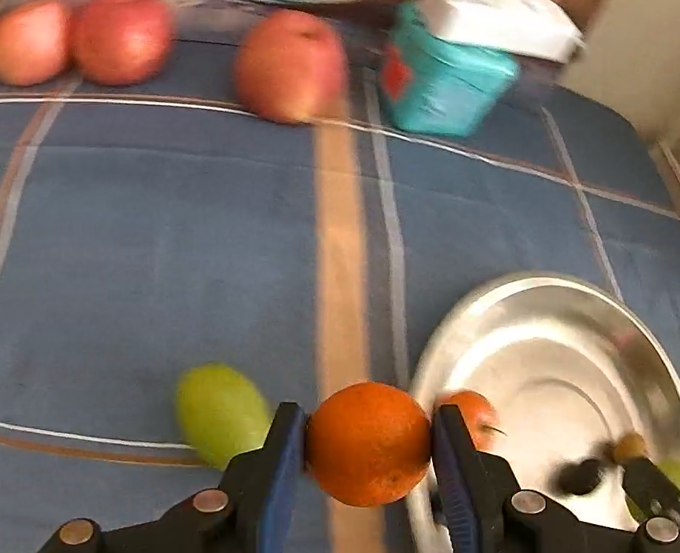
> How much distance separates the camera from the steel plate located at (x=547, y=322)?
(1) 397mm
(2) 279mm
2
> How far is the spot at pixel (x=522, y=477) from where the picture was taken?
(1) 146mm
(2) 233mm
(3) 91mm
2
> In terms of depth, which comes first from the camera: the spot at pixel (x=285, y=376) or the teal box located at (x=447, y=86)?
(1) the spot at pixel (x=285, y=376)
(2) the teal box located at (x=447, y=86)
1
> Tell me the distance from the viewpoint to the spot at pixel (x=26, y=354).
(1) 192mm
(2) 99mm
1
> Depth to the spot at pixel (x=135, y=312), please.
(1) 420mm
(2) 220mm
2
> Please determine how far apart the steel plate located at (x=547, y=322) and the teal box located at (x=447, y=86) are.
(1) 34mm
(2) 180mm
(3) 60mm
(4) 104mm
2
> Depth estimate for the spot at pixel (x=382, y=420), please.
(1) 112mm
(2) 243mm
1
